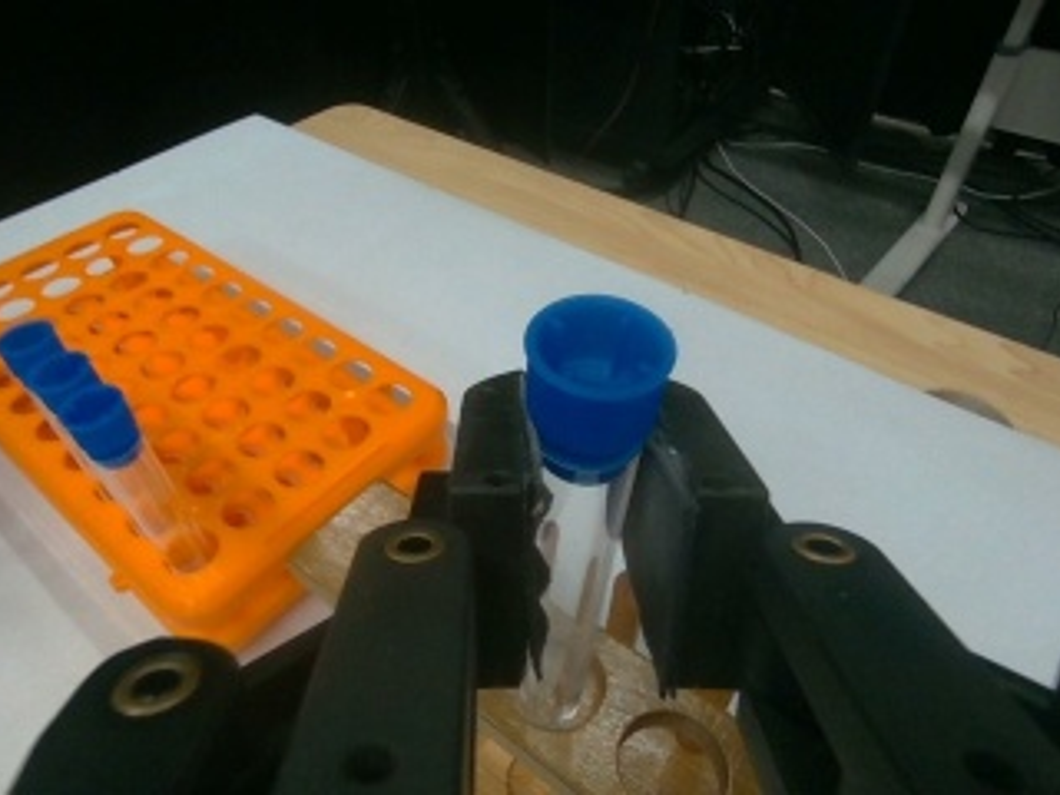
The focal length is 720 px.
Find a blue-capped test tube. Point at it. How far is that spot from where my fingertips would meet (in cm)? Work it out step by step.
Where the fingertips would meet: pixel (562, 438), depth ≈ 11.2 cm
Blue-capped test tube: pixel (94, 412), depth ≈ 19.1 cm
Ahead = object depth − fingertip depth = 19.1 − 11.2 = 7.9 cm
Right of the fingertips ≈ -11.8 cm
Down from the fingertips ≈ -0.2 cm
Total distance = √(ahead² + right² + down²) = √(7.9² + (-11.8)² + (-0.2)²) = 14.2 cm
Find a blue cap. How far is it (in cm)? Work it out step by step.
Pixel: (601, 349)
Edges: (599, 296), (599, 478)
Size in the image = 478 − 296 = 182 px
Actual size ≈ 2.1 cm
Depth = focal length × actual size / size in the image = 720 × 2.1 / 182 = 8.3 cm
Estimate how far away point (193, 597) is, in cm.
22.1
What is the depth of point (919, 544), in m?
0.28
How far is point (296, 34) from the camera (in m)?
1.36
